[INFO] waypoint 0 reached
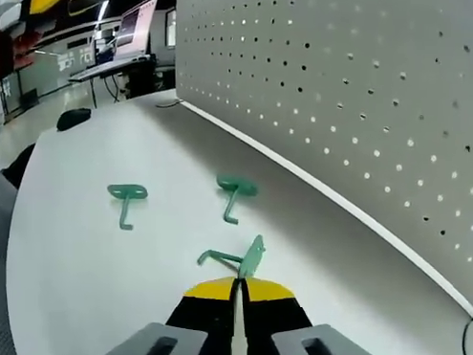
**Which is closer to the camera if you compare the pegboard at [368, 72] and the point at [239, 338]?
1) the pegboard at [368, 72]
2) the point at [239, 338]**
2

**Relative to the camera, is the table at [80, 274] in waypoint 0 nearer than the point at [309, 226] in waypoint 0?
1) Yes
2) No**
1

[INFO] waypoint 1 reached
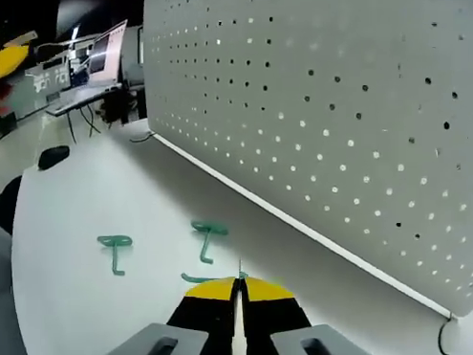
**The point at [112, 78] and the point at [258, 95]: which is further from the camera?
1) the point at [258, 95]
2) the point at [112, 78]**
2

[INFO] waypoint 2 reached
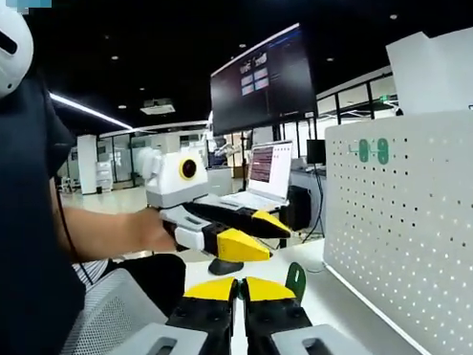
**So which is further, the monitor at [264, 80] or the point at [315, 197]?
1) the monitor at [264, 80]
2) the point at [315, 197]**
2

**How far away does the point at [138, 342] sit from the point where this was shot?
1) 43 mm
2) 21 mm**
1

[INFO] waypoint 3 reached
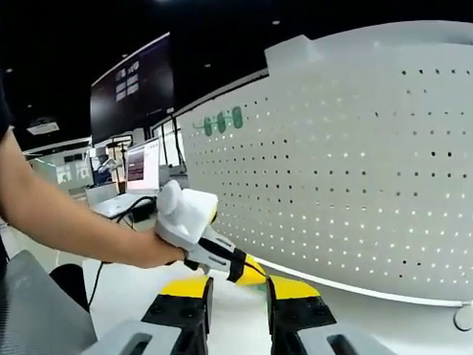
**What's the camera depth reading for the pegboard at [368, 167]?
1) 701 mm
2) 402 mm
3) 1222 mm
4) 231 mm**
4

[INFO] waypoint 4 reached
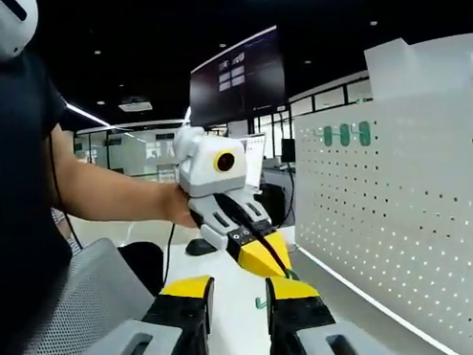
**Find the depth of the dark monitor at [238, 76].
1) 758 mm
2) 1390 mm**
1

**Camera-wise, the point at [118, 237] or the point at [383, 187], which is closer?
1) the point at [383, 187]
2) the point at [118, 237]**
1

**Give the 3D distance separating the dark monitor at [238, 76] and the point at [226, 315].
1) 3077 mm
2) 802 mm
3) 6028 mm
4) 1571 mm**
2

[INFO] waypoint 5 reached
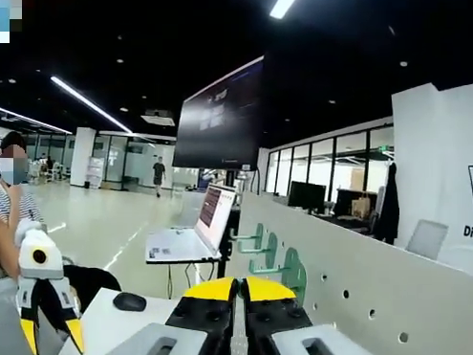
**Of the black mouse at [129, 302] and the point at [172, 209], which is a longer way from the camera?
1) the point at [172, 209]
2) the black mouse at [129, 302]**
1

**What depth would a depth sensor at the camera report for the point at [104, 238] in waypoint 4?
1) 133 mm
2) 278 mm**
2

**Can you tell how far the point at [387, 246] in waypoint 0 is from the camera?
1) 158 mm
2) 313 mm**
1

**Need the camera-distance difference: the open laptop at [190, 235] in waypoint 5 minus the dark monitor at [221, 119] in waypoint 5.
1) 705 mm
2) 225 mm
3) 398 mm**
2

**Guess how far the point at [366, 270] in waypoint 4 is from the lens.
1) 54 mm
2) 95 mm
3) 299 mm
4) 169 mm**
3

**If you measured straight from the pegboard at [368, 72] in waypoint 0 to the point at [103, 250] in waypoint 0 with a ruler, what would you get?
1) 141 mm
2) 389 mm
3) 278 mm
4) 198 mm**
3

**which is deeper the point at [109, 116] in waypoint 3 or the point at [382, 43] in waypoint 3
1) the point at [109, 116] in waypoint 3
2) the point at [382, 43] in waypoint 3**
2

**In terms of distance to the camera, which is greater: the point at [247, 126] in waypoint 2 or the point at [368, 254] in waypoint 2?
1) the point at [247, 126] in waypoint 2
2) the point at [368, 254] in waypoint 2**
1

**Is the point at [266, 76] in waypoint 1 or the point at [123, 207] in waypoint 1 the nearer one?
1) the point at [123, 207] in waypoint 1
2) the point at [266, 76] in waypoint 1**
2

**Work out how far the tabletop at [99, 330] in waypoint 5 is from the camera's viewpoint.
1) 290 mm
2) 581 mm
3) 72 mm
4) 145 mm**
1

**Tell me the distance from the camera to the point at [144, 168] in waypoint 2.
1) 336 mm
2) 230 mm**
2

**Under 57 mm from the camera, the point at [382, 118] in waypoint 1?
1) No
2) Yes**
1

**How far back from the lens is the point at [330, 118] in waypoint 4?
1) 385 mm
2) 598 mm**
1

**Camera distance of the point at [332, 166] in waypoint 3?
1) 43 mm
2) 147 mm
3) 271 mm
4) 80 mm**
3

